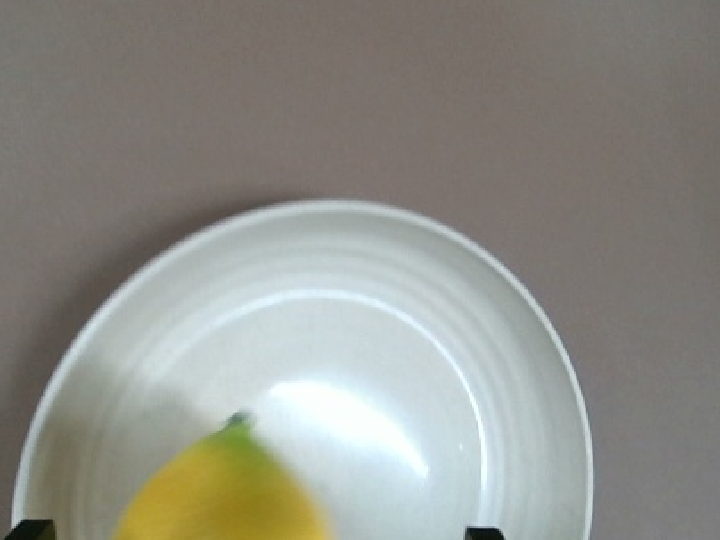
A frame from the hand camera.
(1) So how far away from us is pixel (432,209) in this picture?
Solution: Approx. 10 in
(2) Depth-wise, pixel (73,407) or pixel (457,471): which comes first?
Solution: Pixel (73,407)
(3) If I drew a straight line from pixel (457,471) to pixel (179,139), how long would it be?
Solution: Approx. 6 in
(4) Between pixel (32,293) and pixel (421,139), what's the distance?
Solution: Approx. 6 in
(5) Estimate the true distance between pixel (432,209) and pixel (73,407).
Solution: Approx. 6 in
(6) Say the depth of pixel (32,293).
Solution: Approx. 8 in
(7) Checking: how far is pixel (421,139) from my camera right now?
Solution: Approx. 10 in
